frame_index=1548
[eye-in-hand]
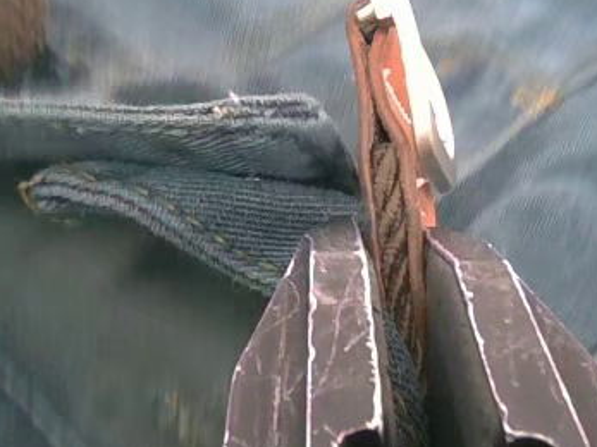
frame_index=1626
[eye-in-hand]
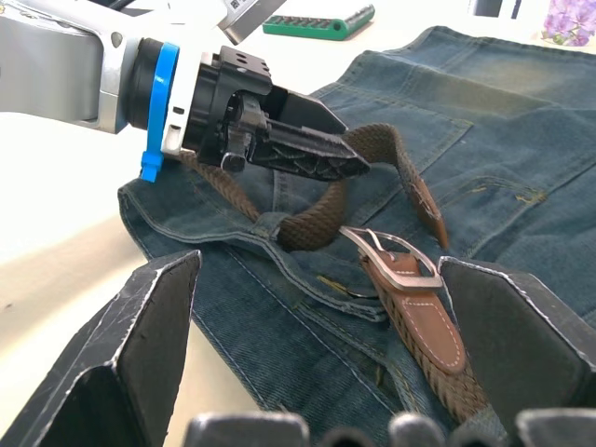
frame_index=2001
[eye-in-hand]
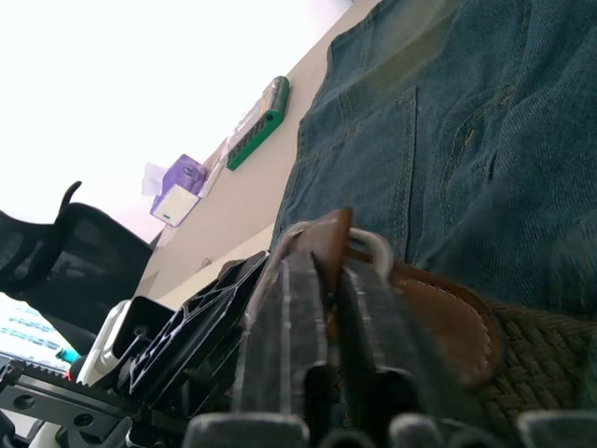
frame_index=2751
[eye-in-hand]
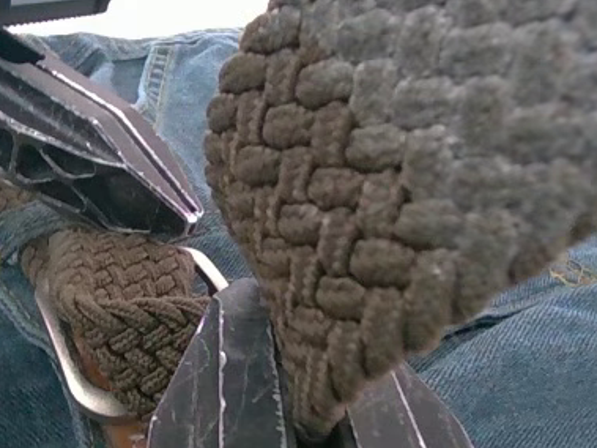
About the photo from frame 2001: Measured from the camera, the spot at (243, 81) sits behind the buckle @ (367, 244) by 762 mm.
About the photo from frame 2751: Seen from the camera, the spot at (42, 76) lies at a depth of 127 mm.
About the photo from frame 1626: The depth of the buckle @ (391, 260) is 168 mm.
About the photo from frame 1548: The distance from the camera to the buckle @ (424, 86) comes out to 100 mm.
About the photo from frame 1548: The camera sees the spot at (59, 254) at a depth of 132 mm.
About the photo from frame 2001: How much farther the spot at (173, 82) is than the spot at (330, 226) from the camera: 812 mm.
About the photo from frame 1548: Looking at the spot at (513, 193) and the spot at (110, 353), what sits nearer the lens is the spot at (110, 353).
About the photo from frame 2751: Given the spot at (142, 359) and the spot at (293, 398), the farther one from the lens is the spot at (142, 359).
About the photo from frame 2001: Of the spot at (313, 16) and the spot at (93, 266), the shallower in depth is the spot at (313, 16).
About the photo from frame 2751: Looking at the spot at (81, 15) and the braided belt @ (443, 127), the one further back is the spot at (81, 15).
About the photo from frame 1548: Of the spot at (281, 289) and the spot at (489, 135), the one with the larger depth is the spot at (489, 135).
